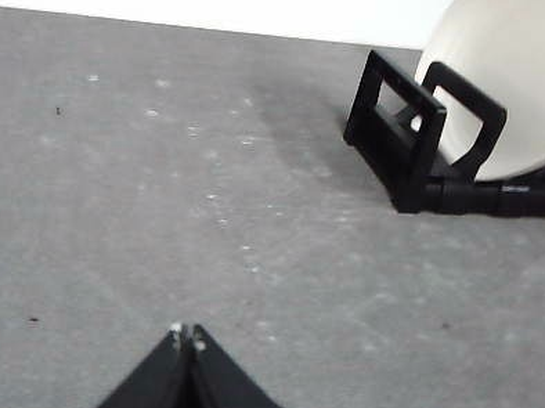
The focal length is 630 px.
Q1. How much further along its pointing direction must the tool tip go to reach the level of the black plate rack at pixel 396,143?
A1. 34.8cm.

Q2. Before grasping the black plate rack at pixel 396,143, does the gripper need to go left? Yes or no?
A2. No.

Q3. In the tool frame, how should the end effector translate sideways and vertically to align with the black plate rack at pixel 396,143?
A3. Right 15.7cm and down 4.0cm.

